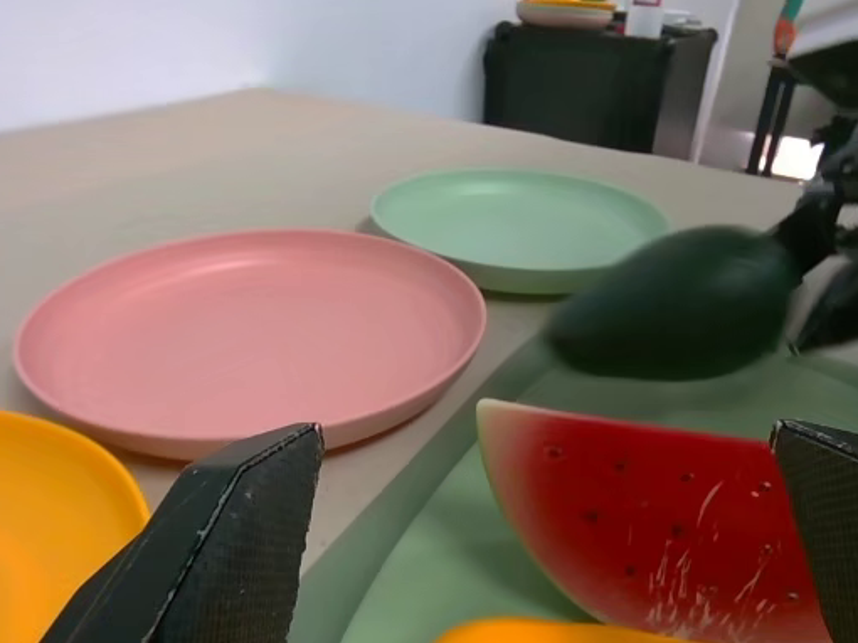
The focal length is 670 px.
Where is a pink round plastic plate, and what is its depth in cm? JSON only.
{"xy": [184, 349], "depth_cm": 29.9}
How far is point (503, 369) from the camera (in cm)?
30.6
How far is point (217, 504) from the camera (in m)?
0.068
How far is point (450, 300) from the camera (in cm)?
33.3
